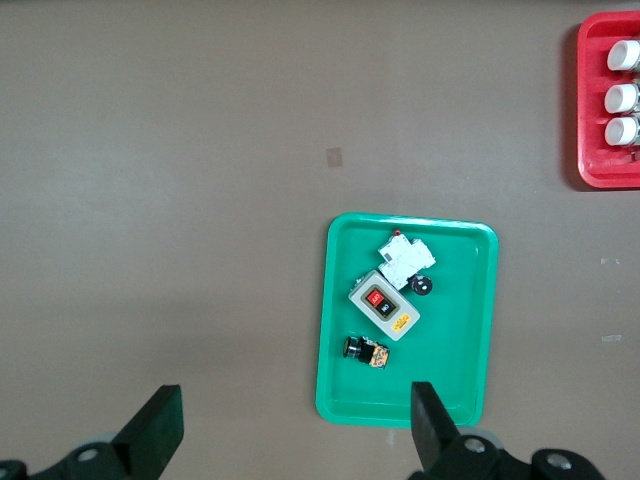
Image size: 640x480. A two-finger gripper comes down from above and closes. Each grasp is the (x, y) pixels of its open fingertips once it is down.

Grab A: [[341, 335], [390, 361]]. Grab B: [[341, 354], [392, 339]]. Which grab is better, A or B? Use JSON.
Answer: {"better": "A", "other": "blocked"}

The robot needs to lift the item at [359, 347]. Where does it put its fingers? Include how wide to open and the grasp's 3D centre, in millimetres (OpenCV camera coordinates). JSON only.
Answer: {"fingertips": [[359, 364], [372, 331]], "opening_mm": 57, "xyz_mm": [69, 166, 618]}

